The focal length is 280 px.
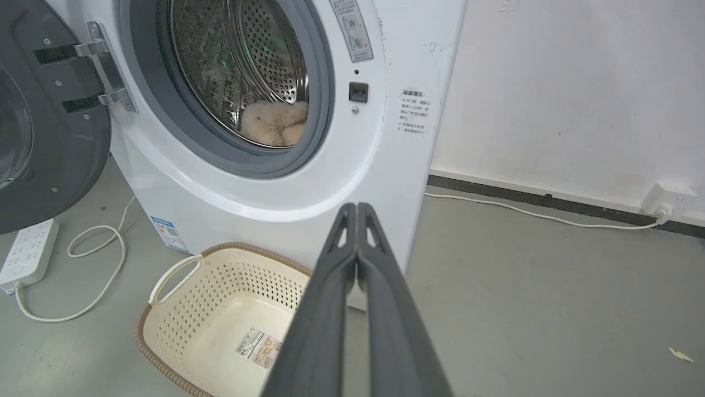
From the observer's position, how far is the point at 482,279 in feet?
2.251

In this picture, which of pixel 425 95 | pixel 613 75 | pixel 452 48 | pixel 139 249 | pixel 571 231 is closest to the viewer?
pixel 452 48

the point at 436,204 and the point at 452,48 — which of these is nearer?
the point at 452,48

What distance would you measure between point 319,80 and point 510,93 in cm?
63.0

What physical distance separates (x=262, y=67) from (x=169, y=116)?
0.927 feet

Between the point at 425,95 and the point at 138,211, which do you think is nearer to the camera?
the point at 425,95

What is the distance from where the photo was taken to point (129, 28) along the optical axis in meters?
0.361

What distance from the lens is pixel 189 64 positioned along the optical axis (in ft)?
1.588

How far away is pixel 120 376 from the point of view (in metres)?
0.501

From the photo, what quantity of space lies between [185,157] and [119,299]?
1.375 feet

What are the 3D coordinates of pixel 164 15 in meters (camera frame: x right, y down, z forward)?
(-0.298, -0.289, 0.409)

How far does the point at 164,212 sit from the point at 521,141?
952mm

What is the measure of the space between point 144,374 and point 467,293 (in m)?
0.703

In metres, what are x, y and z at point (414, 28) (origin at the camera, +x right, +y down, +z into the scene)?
(0.057, -0.157, 0.247)

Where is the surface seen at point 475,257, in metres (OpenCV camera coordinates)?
(0.331, 0.158, 0.740)

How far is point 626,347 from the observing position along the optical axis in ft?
1.812

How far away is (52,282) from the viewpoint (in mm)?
651

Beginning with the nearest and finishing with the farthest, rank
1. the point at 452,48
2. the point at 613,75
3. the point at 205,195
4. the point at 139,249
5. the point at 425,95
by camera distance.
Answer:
the point at 452,48 → the point at 425,95 → the point at 205,195 → the point at 613,75 → the point at 139,249

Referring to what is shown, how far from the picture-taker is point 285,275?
550 mm

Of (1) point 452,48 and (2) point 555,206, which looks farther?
(2) point 555,206

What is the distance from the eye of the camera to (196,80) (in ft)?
1.645

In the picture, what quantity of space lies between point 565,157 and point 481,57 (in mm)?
380

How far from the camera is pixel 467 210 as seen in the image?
2.897 feet
